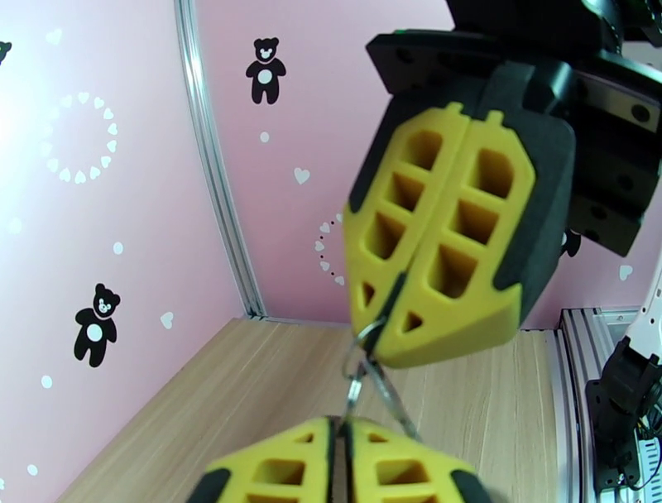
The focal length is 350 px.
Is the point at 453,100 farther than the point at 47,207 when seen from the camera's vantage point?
No

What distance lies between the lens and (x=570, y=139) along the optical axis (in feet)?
0.198

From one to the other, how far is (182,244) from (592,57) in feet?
2.477

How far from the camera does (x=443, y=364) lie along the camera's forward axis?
0.539m

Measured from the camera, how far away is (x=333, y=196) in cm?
69.3

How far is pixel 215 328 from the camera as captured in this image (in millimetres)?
777

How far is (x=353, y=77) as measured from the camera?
0.576 meters

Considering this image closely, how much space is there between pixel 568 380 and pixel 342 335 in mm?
436

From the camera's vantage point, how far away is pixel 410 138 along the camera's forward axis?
0.088 m

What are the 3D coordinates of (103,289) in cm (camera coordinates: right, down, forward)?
(-42.2, 5.3, 51.2)

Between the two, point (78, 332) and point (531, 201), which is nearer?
point (531, 201)

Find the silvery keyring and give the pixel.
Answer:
(362, 342)

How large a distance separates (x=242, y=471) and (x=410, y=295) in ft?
0.182

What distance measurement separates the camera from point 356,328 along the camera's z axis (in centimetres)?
8.9

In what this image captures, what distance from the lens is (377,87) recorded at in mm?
568

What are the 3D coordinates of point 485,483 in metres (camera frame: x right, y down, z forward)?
(0.175, 0.266, 0.316)

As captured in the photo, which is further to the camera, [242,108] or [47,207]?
[242,108]

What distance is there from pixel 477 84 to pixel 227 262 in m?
0.813
